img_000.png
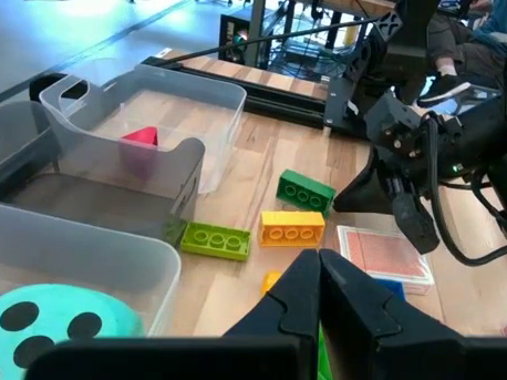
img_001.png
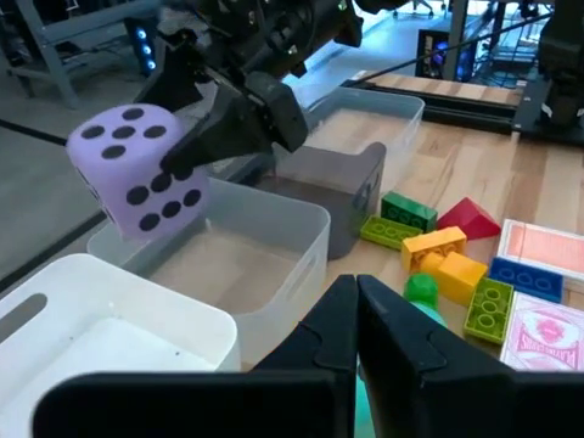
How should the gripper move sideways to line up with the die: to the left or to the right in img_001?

left

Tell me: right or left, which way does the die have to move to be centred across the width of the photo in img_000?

right

